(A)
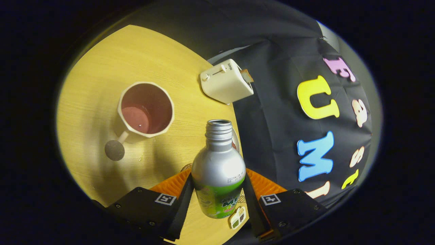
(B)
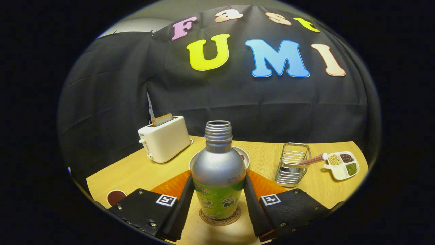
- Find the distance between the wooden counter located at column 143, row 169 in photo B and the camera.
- approximately 0.341 m
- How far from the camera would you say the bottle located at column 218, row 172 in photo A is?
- approximately 0.097 m
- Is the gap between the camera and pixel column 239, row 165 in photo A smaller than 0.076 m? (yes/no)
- no
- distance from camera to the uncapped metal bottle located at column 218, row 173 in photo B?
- approximately 0.096 m
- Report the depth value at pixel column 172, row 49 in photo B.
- approximately 0.618 m
